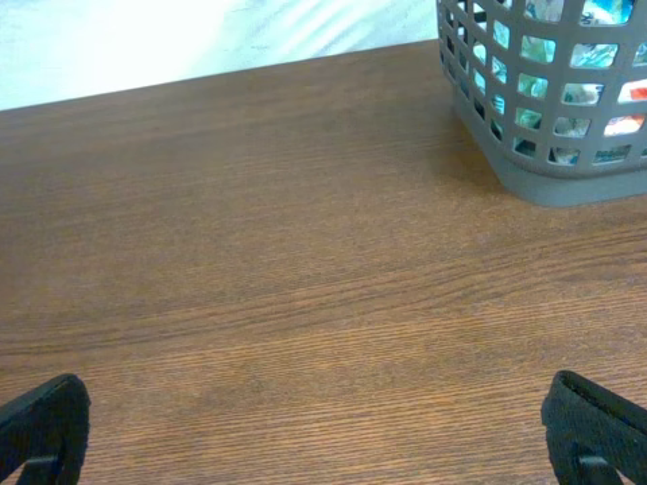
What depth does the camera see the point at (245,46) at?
56.5 cm

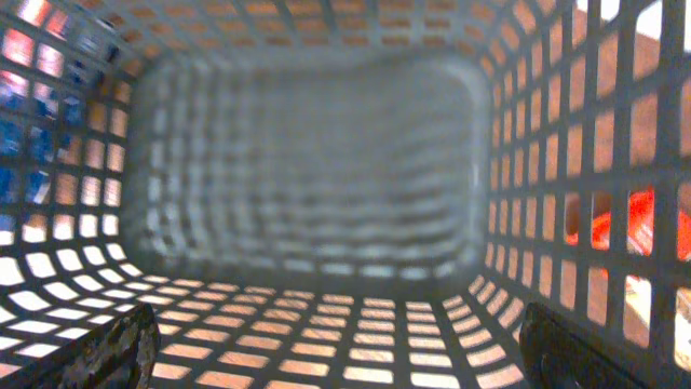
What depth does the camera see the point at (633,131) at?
14.3 cm

